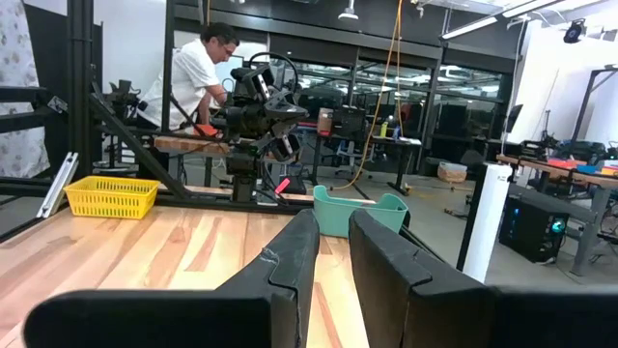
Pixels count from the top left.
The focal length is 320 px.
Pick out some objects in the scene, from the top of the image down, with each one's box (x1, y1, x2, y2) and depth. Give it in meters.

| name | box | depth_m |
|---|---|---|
| black monitor | [435, 104, 467, 136] | 4.700 |
| black computer tower | [332, 105, 366, 141] | 3.585 |
| cardboard box | [317, 108, 333, 135] | 3.516 |
| office chair | [335, 140, 375, 177] | 4.009 |
| white cylinder | [464, 164, 512, 282] | 1.681 |
| yellow plastic basket | [602, 166, 618, 177] | 2.681 |
| yellow plastic basket | [65, 176, 159, 219] | 0.607 |
| teal plastic bin | [314, 186, 408, 238] | 0.658 |
| black computer tower | [499, 197, 569, 263] | 2.699 |

